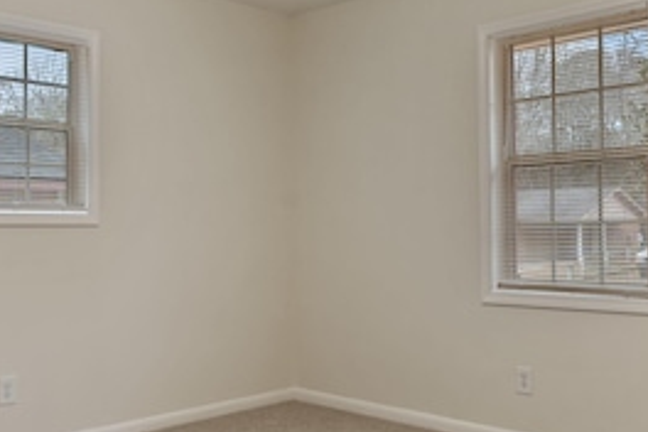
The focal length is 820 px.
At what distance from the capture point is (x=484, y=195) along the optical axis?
169 inches

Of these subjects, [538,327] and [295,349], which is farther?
[295,349]

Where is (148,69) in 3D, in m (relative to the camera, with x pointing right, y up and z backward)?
(-0.98, 0.82, -4.51)

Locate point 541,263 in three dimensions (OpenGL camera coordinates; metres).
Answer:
(1.08, -0.24, -4.20)

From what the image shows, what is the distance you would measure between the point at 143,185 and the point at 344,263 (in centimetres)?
132

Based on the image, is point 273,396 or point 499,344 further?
point 273,396

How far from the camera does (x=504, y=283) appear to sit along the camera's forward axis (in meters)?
4.30

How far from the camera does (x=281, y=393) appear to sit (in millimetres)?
5190

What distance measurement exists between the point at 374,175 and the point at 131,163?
1409 mm

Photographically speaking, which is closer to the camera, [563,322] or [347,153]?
[563,322]

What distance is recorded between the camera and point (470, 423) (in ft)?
14.3

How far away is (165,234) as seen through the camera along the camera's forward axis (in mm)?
4573

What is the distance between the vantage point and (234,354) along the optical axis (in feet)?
16.2

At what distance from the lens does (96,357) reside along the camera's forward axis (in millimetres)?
4209

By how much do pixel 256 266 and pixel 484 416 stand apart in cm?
164

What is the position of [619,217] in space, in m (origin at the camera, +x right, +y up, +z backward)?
(1.37, -0.01, -3.94)

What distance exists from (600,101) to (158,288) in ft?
8.16

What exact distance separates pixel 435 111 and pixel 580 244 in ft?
3.46

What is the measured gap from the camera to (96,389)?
13.8ft

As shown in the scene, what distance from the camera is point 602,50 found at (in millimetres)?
4000

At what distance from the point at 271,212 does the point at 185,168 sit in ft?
2.40
